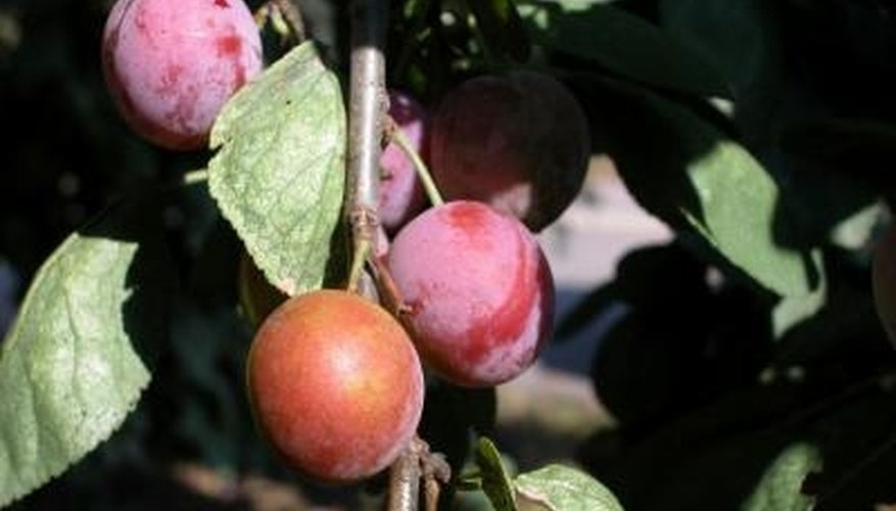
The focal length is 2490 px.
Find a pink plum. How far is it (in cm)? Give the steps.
Pixel: (474, 292)
Endpoints: (437, 206), (509, 378)
Span in the image = √((509 - 437)² + (378 - 206)²) = 186 px
Physical span ≈ 3.3 cm
Distance = focal length × physical span / span in the image = 2490 × 3.3 / 186 = 44.2 cm
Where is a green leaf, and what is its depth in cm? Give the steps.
Pixel: (283, 168)
Endpoints: (283, 290), (287, 53)
Span in the image = √((287 - 283)² + (290 - 53)²) = 237 px
Physical span ≈ 4.2 cm
Distance = focal length × physical span / span in the image = 2490 × 4.2 / 237 = 44.1 cm
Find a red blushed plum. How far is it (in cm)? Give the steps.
Pixel: (335, 384)
Endpoints: (304, 294), (368, 476)
Span in the image = √((368 - 304)² + (476 - 294)²) = 193 px
Physical span ≈ 3.1 cm
Distance = focal length × physical span / span in the image = 2490 × 3.1 / 193 = 40.0 cm
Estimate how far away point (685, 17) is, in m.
0.577
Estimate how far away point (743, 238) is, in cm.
52.5
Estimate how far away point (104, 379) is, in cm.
50.4
